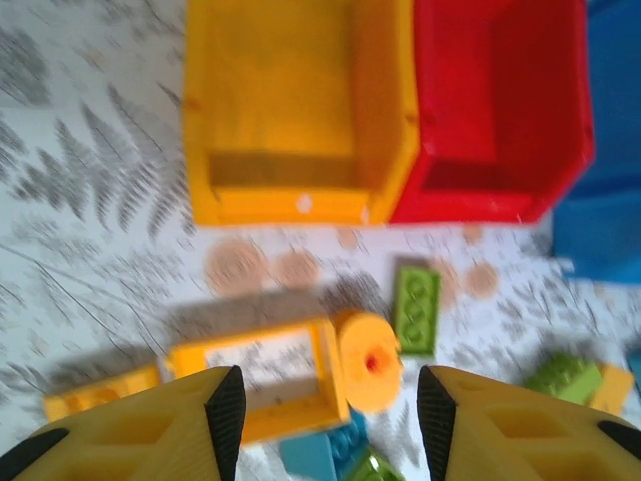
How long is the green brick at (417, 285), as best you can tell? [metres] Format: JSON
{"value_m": 0.061}

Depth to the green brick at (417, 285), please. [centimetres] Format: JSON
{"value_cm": 28.3}

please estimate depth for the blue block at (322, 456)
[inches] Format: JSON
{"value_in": 9.3}

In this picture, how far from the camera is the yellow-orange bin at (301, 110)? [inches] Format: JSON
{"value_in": 10.8}

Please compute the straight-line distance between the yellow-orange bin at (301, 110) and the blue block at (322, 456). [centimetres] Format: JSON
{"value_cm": 22.6}

